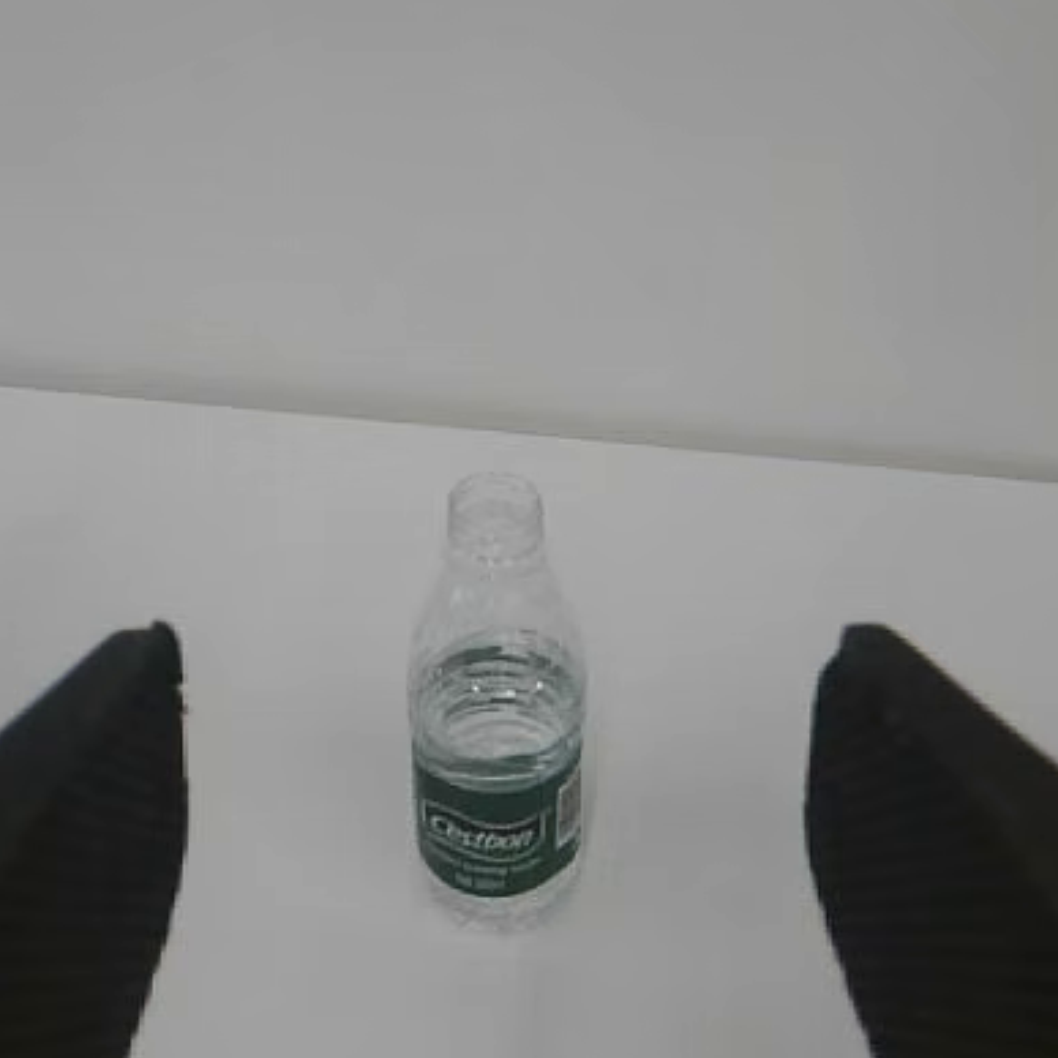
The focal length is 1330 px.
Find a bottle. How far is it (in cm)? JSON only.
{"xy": [497, 666], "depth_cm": 42.8}
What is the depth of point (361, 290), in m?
0.716
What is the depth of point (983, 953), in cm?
8.4
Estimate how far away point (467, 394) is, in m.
0.743
